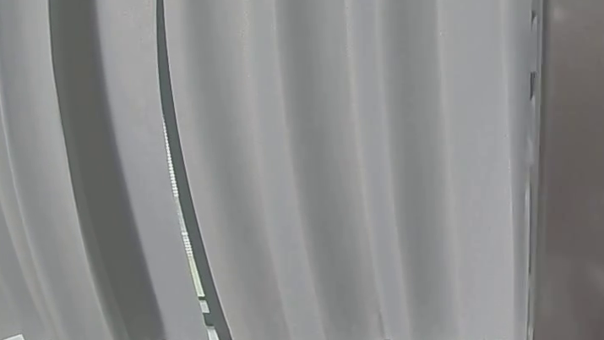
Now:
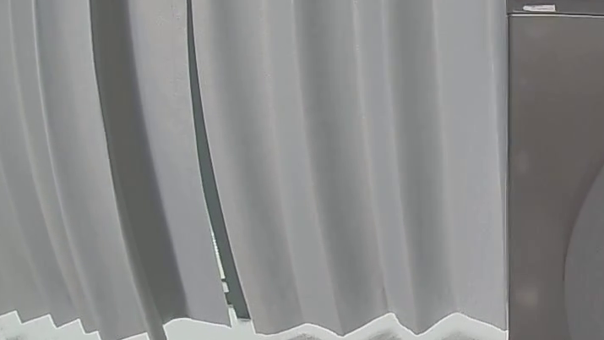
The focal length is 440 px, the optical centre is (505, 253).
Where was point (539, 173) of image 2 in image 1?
[582, 227]
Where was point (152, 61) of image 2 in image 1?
[120, 59]
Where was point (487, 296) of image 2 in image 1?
[495, 326]
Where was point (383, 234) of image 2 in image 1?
[378, 258]
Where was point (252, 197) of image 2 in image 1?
[230, 213]
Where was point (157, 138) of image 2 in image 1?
[126, 146]
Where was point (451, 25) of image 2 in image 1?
[458, 18]
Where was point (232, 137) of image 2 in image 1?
[207, 146]
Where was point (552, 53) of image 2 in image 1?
out of view
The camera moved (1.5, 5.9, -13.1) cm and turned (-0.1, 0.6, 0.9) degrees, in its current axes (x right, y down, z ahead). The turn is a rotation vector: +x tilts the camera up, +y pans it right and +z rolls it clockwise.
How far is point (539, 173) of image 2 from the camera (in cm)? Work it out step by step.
Match in image 1: (582, 227)
Lens distortion: small
With the camera's turn undone = (582, 227) rotated by (0.1, -0.6, -0.9) degrees = (577, 225)
Parallax in y = 225 - 173 = 52 px
Pixels from centre = 225 - 253 = -28 px
Depth = (focal length × move down - pixels from centre × move ahead) / parallax = (440 × 5.9 - (-28) × (-13.1)) / 52 = (2596 - 366.8) / 52 = 2229.2 / 52 = 42.9 cm
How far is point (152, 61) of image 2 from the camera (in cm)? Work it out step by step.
Match in image 1: (120, 59)
Lens distortion: too large to triangulate
Depth ≈ 78.5 cm
